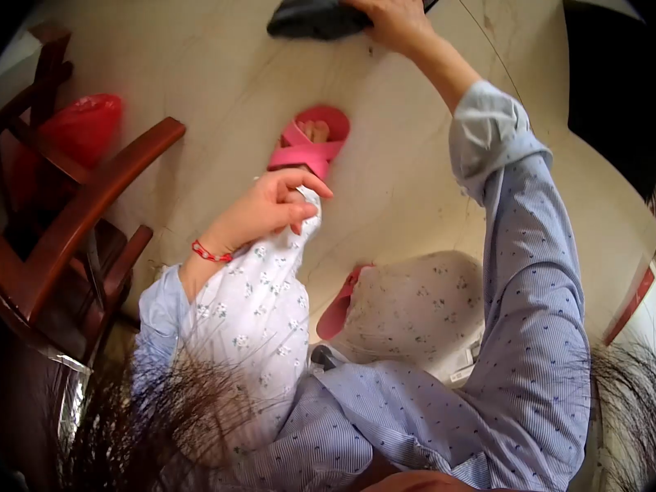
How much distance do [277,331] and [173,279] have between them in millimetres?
137

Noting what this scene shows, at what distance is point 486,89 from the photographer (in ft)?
0.589

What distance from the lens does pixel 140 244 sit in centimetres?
53.6

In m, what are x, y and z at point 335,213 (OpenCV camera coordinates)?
(0.016, -0.070, 0.548)

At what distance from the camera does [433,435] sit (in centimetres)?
14.8

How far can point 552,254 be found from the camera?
0.137m

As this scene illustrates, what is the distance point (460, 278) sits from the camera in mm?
266

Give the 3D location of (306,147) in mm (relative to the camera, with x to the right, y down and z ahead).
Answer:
(-34, -156, 380)

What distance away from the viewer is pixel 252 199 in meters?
0.244

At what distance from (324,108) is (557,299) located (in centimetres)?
38.6

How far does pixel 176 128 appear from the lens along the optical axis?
13.73 inches

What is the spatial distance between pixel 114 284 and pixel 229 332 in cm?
47.2

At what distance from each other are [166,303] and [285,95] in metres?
0.347

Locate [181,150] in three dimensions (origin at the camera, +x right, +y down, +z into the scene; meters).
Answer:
(-0.297, -0.196, 0.427)

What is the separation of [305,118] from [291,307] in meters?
0.291

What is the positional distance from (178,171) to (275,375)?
48.0 cm

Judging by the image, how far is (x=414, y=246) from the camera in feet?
1.949

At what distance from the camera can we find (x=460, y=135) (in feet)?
0.660
